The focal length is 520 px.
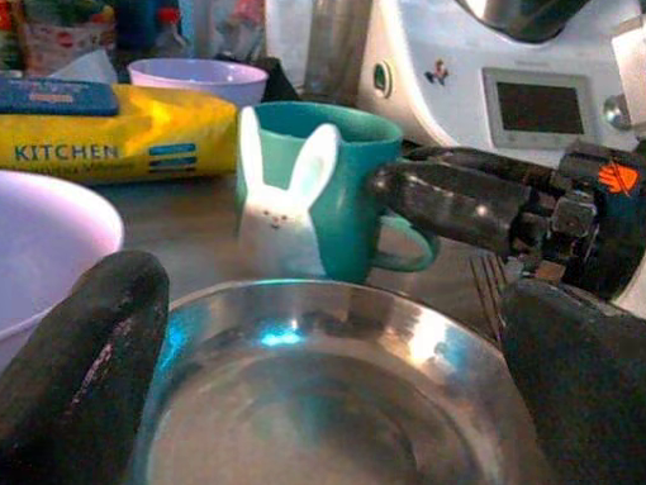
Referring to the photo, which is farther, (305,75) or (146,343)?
(305,75)

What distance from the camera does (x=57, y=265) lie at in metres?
0.205

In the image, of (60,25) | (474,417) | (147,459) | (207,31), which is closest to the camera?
(147,459)

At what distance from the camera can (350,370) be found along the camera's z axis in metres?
0.216

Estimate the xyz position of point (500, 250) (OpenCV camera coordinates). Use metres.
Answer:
(0.067, 0.003, 0.198)

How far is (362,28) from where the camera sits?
0.622m

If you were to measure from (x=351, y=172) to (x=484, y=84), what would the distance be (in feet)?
1.088

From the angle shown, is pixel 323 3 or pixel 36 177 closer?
pixel 36 177

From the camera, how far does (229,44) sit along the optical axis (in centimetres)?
61.1

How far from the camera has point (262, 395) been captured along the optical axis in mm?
201

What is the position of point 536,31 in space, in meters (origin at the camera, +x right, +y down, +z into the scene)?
(0.209, -0.207, 0.515)

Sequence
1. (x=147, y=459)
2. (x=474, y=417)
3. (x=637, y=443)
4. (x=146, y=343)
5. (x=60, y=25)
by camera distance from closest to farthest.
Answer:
(x=637, y=443) < (x=146, y=343) < (x=147, y=459) < (x=474, y=417) < (x=60, y=25)

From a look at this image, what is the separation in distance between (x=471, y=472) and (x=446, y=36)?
0.434 m

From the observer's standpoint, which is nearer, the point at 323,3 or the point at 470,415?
the point at 470,415

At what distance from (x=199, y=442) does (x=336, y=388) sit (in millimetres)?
59

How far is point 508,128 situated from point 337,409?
0.375 metres

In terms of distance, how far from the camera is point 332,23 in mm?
641

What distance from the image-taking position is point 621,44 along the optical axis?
0.204m

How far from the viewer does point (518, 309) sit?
9.5cm

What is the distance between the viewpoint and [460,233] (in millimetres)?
205

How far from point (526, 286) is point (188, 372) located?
0.468 feet

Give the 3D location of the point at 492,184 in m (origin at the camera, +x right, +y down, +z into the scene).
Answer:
(0.064, -0.022, 0.199)

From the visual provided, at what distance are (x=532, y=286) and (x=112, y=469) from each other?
0.249ft
